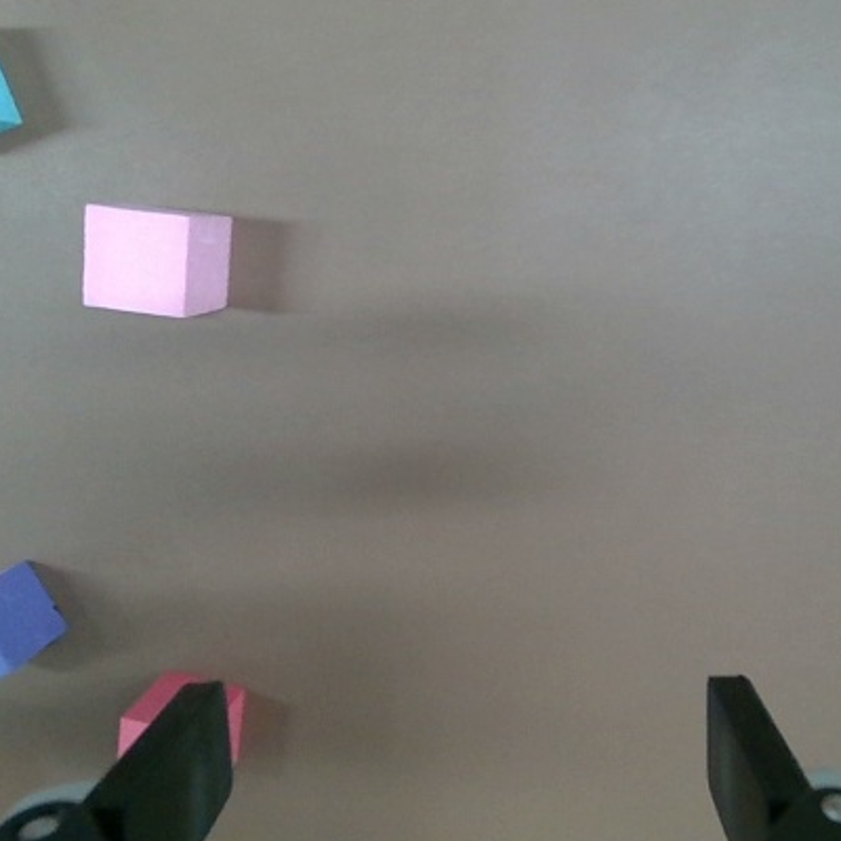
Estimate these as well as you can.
the pink block at pixel (152,261) offset left or right of the jaws: 8 inches left.
forward gap from the fingertips along the tool axis to the pink block at pixel (152,261): 12 inches.
EE vertical move in image to aim at the pink block at pixel (152,261): Up.
